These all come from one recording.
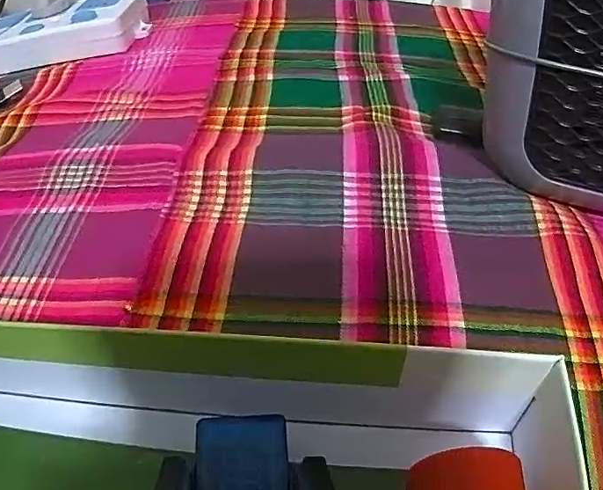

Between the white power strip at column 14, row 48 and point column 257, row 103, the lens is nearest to point column 257, row 103.
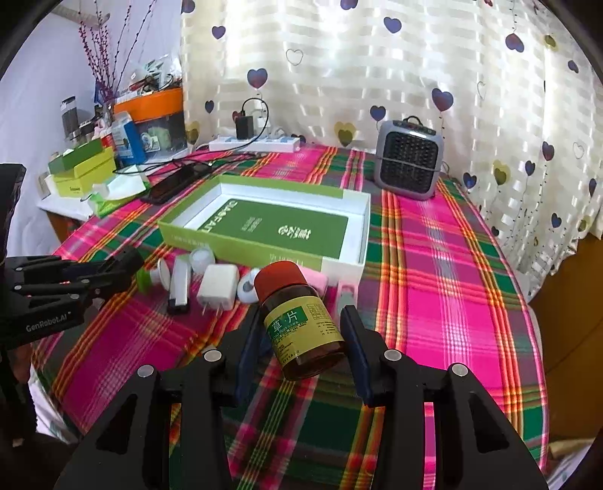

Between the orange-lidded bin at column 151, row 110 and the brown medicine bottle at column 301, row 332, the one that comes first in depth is the brown medicine bottle.
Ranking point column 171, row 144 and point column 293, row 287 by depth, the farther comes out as point column 171, row 144.
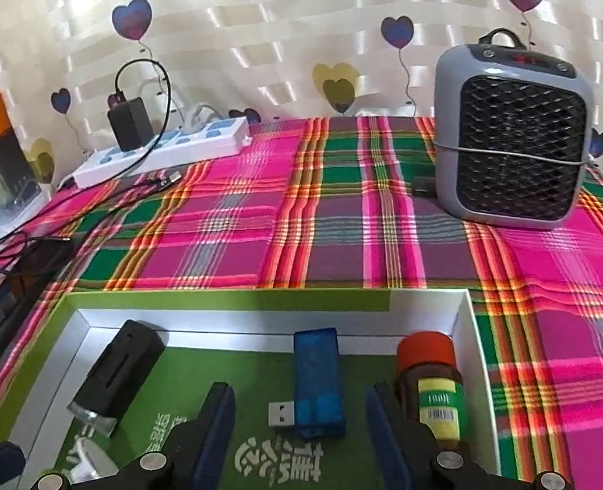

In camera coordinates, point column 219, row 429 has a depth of 8.7 centimeters.
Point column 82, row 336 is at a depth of 20.5 centimeters.
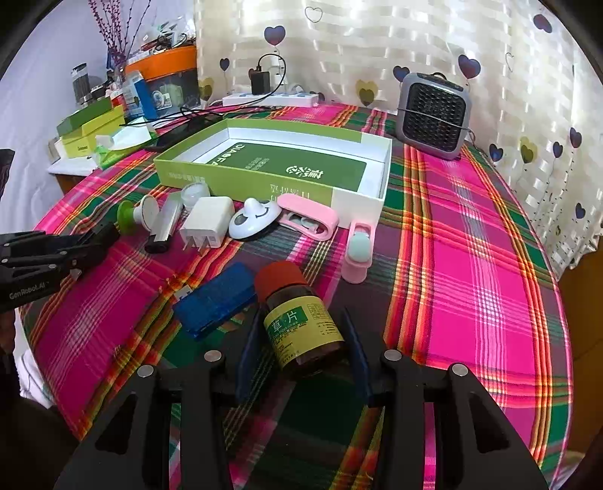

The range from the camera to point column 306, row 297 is 10.2 centimeters.
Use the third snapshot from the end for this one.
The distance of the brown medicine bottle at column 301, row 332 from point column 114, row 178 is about 49.1 centimeters.
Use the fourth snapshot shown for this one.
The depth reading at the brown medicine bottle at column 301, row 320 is 9.3 centimeters.
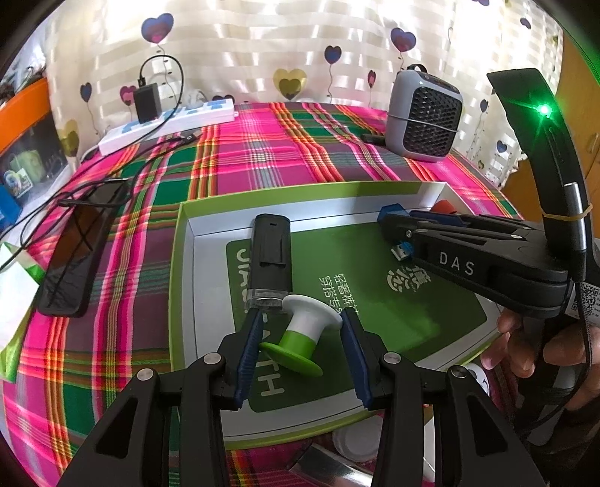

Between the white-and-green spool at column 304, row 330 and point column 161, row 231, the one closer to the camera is the white-and-green spool at column 304, row 330.
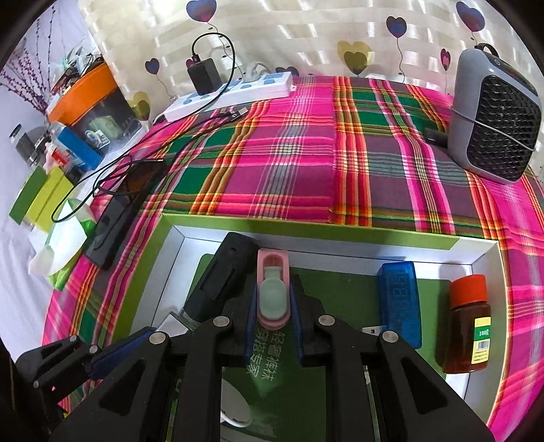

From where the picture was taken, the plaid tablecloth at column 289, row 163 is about 19.0 centimeters away.
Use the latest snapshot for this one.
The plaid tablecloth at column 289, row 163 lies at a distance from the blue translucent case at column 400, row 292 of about 14.5 centimeters.
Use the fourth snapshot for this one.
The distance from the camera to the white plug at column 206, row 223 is 15.7 centimeters.
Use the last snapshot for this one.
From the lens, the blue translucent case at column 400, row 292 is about 9.4 centimeters away.
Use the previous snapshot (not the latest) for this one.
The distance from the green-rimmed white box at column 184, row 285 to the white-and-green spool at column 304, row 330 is 7.4 centimeters.
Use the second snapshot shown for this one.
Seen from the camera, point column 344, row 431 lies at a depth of 12.0 centimeters.
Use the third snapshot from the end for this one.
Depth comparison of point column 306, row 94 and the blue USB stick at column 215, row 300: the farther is point column 306, row 94.
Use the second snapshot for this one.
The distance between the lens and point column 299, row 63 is 45.7 centimeters.
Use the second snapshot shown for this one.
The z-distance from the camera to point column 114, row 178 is 34.2 centimeters.
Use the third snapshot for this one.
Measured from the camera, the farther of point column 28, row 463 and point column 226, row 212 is point column 226, row 212.
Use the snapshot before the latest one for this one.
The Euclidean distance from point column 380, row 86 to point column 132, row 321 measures 60.5 centimeters.
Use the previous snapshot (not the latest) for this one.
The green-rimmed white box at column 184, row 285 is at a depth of 12.2 centimeters.
